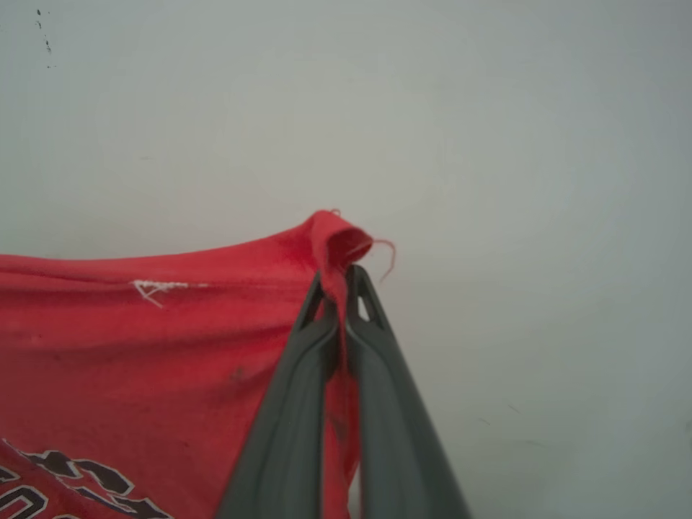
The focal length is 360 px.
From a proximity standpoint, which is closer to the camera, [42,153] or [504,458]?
[42,153]

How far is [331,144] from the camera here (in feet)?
1.031

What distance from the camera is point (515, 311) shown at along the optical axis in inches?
13.36

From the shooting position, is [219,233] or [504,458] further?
[504,458]

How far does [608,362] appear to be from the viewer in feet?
1.128

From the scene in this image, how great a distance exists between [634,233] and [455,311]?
0.165 m

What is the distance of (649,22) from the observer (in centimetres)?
26.0

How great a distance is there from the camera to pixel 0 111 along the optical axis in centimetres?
35.4

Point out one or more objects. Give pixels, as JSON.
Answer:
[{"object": "garment", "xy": [96, 339]}]

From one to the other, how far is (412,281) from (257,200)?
0.556ft

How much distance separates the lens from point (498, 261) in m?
0.325

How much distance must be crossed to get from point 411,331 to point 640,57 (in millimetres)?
298

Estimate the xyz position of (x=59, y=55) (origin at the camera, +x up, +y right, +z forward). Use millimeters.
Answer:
(200, -281, 326)

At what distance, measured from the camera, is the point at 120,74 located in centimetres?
32.5

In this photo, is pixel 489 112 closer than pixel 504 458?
Yes

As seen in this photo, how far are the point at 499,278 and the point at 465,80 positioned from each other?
176mm

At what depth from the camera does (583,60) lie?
27.0 centimetres

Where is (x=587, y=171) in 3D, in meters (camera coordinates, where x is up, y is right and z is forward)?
(0.073, 0.200, 0.290)
